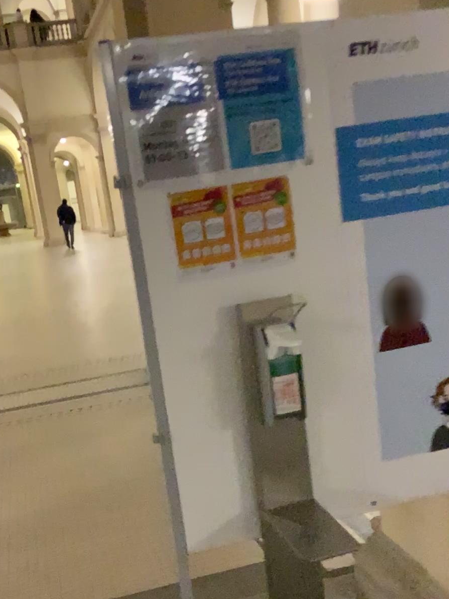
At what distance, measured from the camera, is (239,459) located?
194 centimetres

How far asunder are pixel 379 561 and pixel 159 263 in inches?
62.4

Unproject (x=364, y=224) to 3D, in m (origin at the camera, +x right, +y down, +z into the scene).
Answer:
(0.33, -0.18, 1.93)

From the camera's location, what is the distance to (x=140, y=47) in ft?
5.77

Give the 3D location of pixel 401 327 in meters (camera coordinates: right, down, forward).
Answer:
(0.44, 0.07, 1.99)

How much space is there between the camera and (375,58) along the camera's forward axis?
1892mm

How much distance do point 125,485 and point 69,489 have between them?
1.10ft

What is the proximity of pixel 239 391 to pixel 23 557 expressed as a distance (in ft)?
7.41

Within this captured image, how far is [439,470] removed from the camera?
2.08 m

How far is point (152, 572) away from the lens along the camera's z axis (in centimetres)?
340

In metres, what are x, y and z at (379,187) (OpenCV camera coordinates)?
(0.37, -0.26, 1.93)

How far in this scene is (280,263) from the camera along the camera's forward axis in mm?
1896

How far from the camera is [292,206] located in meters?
1.89

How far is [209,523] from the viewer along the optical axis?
6.31ft

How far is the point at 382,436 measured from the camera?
2013mm

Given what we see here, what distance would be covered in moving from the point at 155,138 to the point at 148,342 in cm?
46
